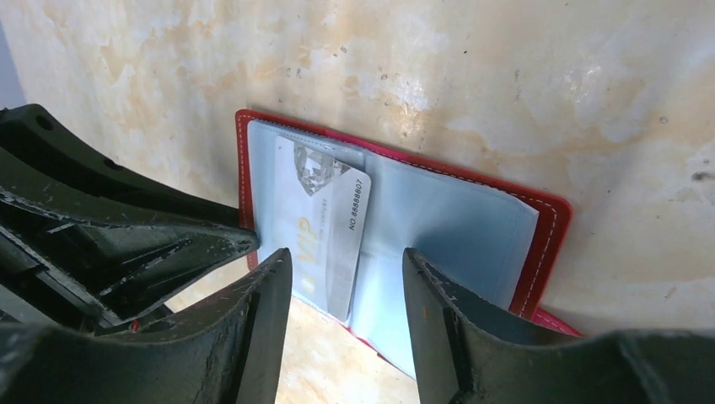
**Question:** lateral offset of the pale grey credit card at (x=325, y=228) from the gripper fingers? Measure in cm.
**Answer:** Around 1.1 centimetres left.

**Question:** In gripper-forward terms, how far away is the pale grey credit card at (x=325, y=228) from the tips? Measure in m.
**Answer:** Estimated 0.022 metres.

